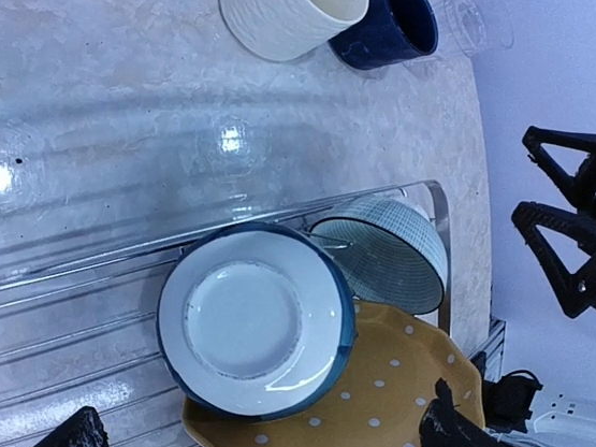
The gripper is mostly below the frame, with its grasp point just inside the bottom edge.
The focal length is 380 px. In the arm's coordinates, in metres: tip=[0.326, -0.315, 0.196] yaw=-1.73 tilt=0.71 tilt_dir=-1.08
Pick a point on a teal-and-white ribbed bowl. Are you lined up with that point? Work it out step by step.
Teal-and-white ribbed bowl: at (384, 250)
Going straight down, the gripper lands at: (108, 304)
Error right in the image: about 0.190 m
Error up in the image: about 0.029 m
Image right, in the arm's axes = (cos(yaw), sin(yaw)) = (cos(-1.73), sin(-1.73)) = (-0.159, -0.987)
Image up, in the arm's axes = (-sin(yaw), cos(yaw)) = (0.987, -0.159)
Move = error right * image right + error up * image up = 0.190 * (-0.159, -0.987) + 0.029 * (0.987, -0.159) = (-0.002, -0.192) m
New position = tip + move = (0.326, -0.315) + (-0.002, -0.192) = (0.324, -0.507) m
Distance to move = sqrt((-0.002)^2 + (-0.192)^2) = 0.192 m
Lined up (within 0.02 m)? 0.192 >= 0.02, so no
